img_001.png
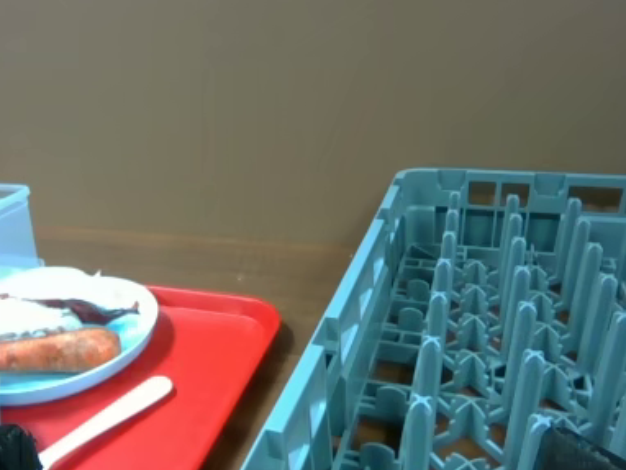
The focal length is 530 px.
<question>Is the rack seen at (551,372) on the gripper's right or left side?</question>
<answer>right</answer>
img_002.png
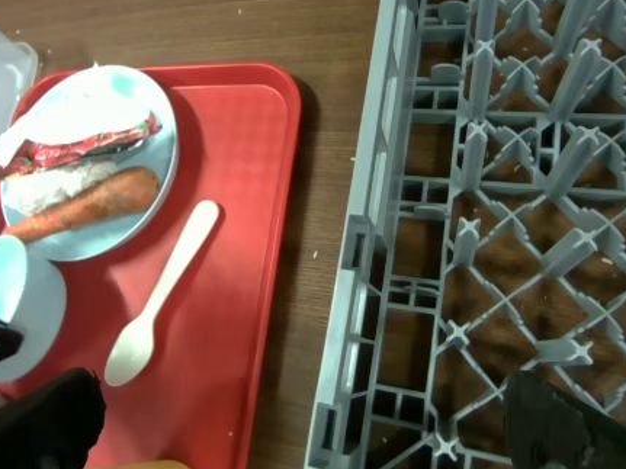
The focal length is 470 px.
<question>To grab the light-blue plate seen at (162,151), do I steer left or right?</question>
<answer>left</answer>
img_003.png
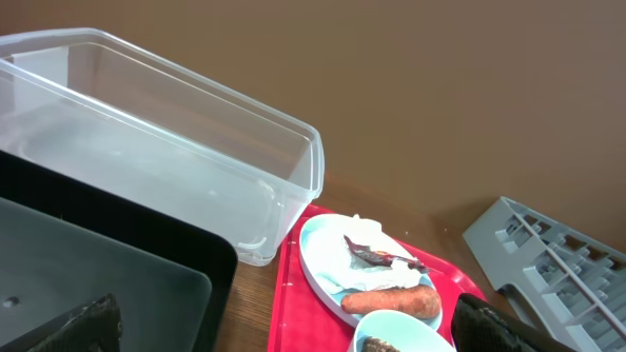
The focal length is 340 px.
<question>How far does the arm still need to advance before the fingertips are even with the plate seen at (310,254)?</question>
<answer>22.6cm</answer>
